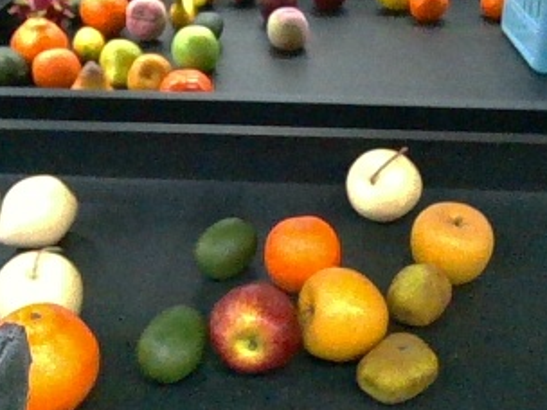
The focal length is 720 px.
Estimate the distance from the camera to the red apple at pixel (252, 324).
roughly 63.3 cm
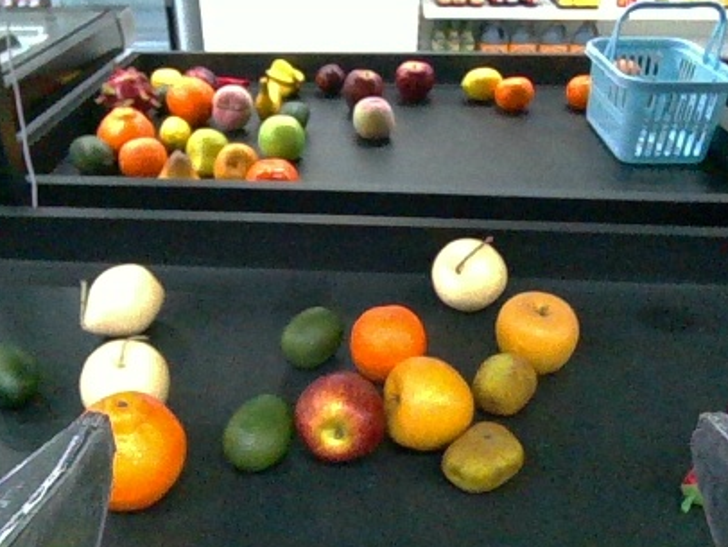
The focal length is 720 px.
Estimate the distance from the camera to the lemon at pixel (481, 85).
roughly 157.7 cm
